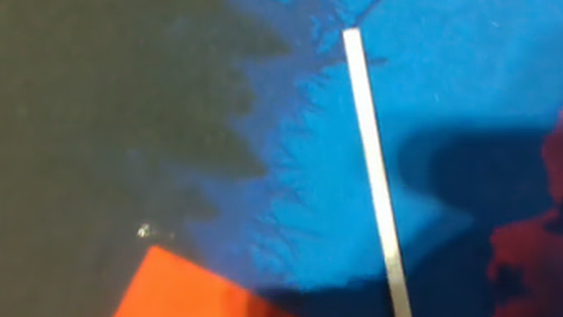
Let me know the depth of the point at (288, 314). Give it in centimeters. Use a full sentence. The z-distance from the camera to the point at (288, 314) is 27.6cm.
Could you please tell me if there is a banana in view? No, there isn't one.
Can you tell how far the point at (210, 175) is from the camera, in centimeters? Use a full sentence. The estimated depth of the point at (210, 175) from the camera is 27.8cm.
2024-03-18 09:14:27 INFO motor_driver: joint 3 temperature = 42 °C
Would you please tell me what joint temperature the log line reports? 42 °C
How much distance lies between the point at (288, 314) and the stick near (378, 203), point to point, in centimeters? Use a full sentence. A straight line from the point at (288, 314) to the stick near (378, 203) would be 5.3cm long.
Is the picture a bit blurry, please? Yes, it is blurry.
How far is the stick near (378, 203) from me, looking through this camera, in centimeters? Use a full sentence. The range from the camera to the stick near (378, 203) is 27.9cm.
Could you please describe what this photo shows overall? The photo is a blurry close-up with a bright blue area that gives way to a dark, brownish-grey area on the left. A thin, pale strip runs across the blue part at a slight slant. There is a bright orange-red shape at the bottom and a darker red shape with shadows at the right.
